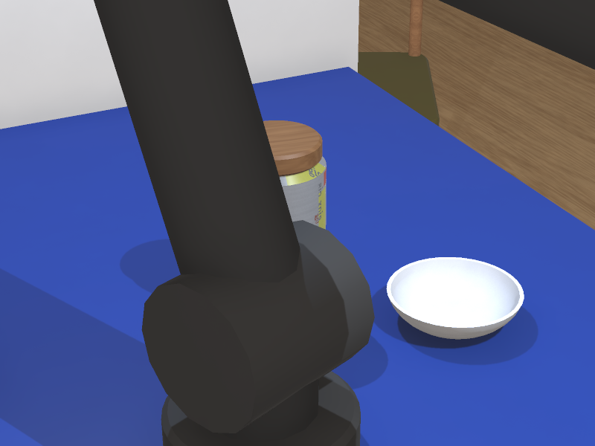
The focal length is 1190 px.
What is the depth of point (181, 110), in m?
0.65
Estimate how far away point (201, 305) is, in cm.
65.6
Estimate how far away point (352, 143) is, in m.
1.18
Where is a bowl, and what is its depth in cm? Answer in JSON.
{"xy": [454, 296], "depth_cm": 91.1}
